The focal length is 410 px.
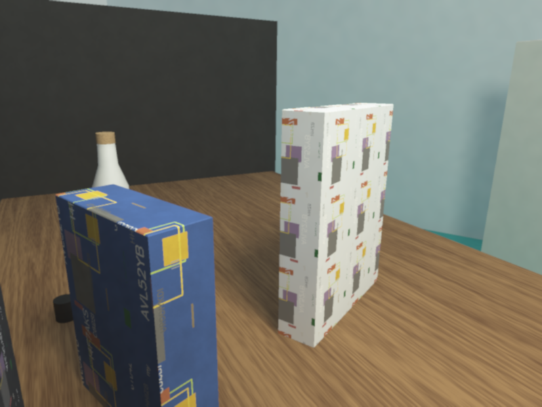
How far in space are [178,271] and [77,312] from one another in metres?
0.167

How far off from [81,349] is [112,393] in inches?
2.45

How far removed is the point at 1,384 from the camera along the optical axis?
0.291 meters

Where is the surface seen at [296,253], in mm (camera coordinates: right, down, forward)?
(30, 59, 485)

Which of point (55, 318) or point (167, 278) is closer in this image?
point (167, 278)

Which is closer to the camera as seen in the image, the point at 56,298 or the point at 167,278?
the point at 167,278

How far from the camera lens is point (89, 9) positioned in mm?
1108

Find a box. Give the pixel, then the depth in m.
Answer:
(330, 212), 0.476 m

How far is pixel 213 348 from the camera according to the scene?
34.9 cm

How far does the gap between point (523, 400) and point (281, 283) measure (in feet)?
0.932

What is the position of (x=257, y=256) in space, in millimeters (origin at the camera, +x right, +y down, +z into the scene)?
(-26, 100, 767)

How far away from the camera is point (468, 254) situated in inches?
30.96

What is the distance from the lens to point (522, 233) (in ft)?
7.505

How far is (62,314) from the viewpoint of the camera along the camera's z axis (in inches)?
21.49

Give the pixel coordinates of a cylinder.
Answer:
[63,308]

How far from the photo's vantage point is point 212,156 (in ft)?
4.552

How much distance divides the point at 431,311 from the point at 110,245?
466 mm

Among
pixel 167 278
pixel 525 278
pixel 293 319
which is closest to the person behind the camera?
pixel 167 278

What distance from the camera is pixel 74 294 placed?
39.8 cm
